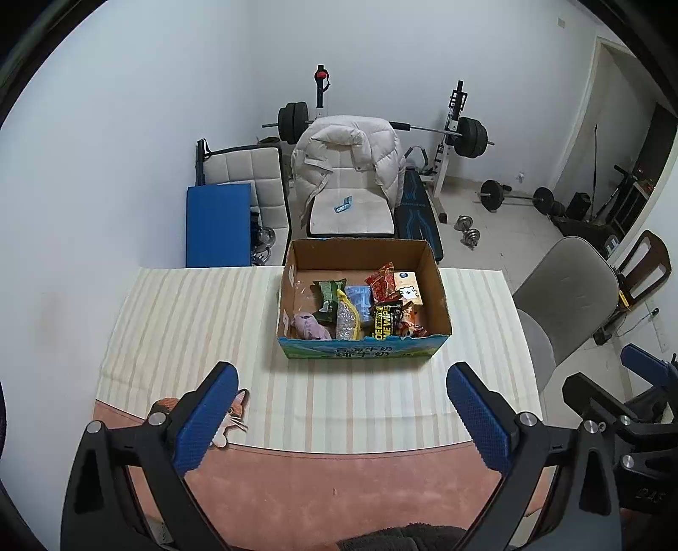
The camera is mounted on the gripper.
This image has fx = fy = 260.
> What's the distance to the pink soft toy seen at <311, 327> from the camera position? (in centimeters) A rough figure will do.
52 cm
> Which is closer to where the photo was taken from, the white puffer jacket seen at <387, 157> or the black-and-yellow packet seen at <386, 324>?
the black-and-yellow packet
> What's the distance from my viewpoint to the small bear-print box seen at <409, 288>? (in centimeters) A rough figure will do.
58 cm
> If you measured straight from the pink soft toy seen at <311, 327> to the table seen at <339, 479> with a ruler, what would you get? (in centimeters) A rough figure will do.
31 cm
